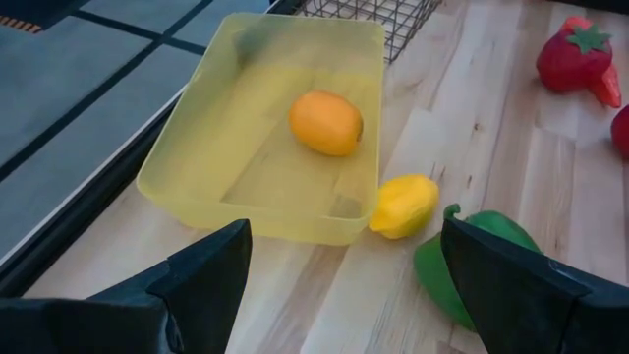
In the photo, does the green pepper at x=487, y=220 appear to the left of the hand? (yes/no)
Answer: no
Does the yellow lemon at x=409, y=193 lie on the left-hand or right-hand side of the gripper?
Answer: right
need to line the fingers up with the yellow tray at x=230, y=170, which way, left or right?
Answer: left
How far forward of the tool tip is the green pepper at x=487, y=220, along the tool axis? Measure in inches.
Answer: approx. 4.0 inches
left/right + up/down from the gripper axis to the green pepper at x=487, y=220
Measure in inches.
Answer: right: 4.3 inches / down: 1.8 inches
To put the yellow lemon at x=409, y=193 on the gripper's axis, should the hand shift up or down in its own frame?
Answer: down
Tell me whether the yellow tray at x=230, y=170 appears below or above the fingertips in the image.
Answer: above
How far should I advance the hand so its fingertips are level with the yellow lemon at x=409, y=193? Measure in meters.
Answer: approx. 0.145 meters
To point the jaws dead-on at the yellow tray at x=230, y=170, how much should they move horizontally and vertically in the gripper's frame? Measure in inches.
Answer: left: 4.0 inches / down: 1.9 inches
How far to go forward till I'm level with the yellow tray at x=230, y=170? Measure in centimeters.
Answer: approx. 21.7 centimeters
